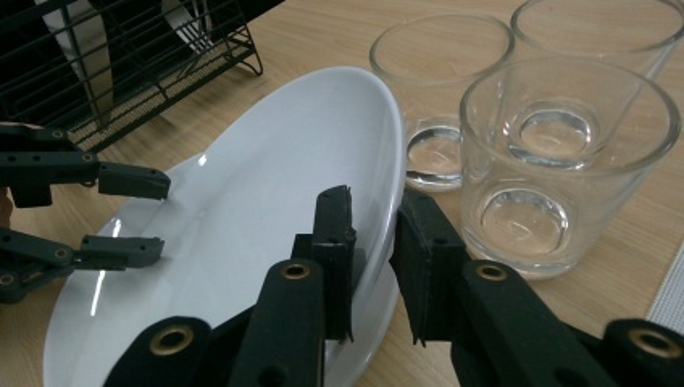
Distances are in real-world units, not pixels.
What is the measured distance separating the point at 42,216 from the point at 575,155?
1.318ft

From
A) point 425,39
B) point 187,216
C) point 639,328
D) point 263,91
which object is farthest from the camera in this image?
point 263,91

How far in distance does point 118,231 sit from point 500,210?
234 millimetres

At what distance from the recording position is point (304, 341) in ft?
0.171

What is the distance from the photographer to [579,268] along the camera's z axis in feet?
0.579

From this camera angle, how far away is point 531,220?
0.141 metres

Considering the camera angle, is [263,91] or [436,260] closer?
[436,260]

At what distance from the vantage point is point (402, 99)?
0.582 feet

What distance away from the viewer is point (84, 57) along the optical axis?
26.0 cm

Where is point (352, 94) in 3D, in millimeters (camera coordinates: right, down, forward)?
(6, -52, 184)

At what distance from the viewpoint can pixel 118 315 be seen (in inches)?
7.90

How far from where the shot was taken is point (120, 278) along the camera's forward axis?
0.214 m

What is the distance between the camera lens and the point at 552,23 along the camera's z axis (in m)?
0.203

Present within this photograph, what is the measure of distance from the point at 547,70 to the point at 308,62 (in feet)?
0.866

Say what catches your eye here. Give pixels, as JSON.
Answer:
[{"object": "black wire drying rack", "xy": [121, 65]}]

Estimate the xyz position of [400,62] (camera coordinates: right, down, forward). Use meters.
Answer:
(0.037, -0.081, 0.216)

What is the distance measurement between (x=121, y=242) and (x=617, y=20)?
299 mm

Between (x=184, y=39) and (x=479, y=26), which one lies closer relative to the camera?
(x=479, y=26)
